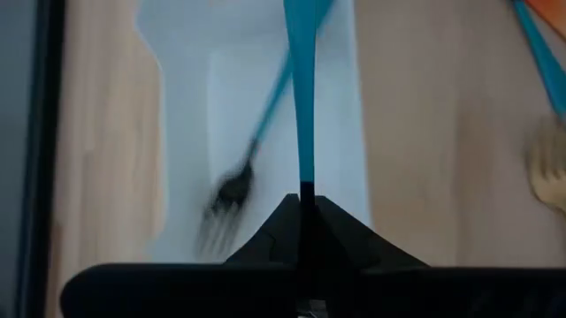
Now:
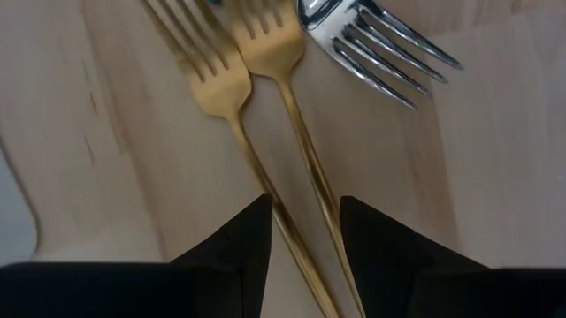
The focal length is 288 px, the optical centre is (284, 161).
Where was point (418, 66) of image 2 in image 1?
out of view
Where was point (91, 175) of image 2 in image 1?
[425, 207]
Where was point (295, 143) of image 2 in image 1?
out of view
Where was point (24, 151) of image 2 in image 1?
[378, 177]
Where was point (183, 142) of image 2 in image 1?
[511, 206]
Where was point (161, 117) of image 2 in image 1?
[499, 186]
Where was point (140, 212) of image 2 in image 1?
[455, 243]
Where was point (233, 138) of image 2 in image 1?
[555, 215]
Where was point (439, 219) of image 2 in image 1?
out of view
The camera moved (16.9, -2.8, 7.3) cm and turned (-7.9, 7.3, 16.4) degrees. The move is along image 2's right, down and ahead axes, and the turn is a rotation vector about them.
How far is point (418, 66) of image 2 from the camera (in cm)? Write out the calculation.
Match in image 1: out of view, so can't triangulate
Depth by eye ~ 11.0 cm
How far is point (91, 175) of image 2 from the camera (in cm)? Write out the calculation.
Match in image 1: (425, 207)
Lens distortion: small
Corrected for the turn = (425, 207) rotated by (7.9, -7.3, -16.4) degrees = (383, 132)
Shift in x = 383 - 91 = 292 px
Pixels from centre = 383 - 284 = 99 px
Depth = (focal length * move right - pixels from centre * move ahead) / shift = (288 * 16.9 - 99 * 7.3) / 292 = (4867.2 - 722.7) / 292 = 4144.5 / 292 = 14.2 cm
